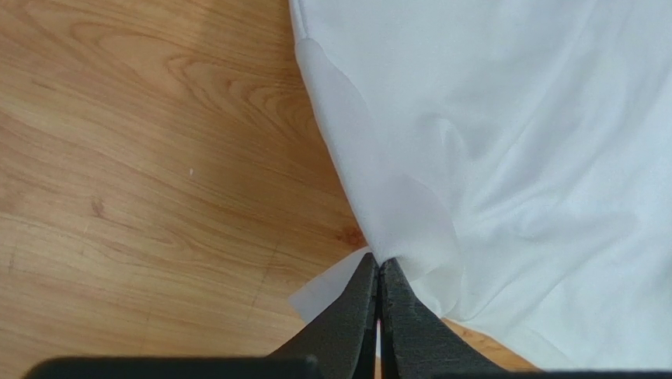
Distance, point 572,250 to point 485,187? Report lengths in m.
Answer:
0.083 m
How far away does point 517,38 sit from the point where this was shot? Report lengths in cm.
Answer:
31.0 cm
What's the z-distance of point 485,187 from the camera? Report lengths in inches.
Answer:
11.6 in
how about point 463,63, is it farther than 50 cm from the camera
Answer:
no
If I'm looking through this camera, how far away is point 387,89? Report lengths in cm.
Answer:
28.9 cm
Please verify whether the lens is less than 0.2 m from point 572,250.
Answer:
no
